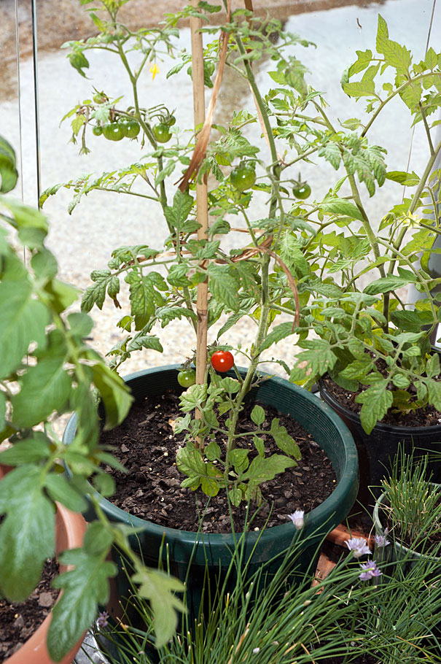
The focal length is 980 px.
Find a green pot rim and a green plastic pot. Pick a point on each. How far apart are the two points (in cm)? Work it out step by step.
Green pot rim: at (277, 530), depth ≈ 111.9 cm
Green plastic pot: at (254, 542), depth ≈ 110.2 cm
Difference in the image plane ≈ 2.9 cm
Depth difference = 111.9 − 110.2 = 1.7 cm
Straight-line distance = √(difference in the image plane² + depth difference²) = √(2.9² + 1.7²) = 3.4 cm
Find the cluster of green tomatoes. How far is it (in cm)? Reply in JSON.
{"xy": [118, 129], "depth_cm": 104.3}
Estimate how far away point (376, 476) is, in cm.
144.6
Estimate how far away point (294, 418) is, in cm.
137.0
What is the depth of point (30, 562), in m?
0.743
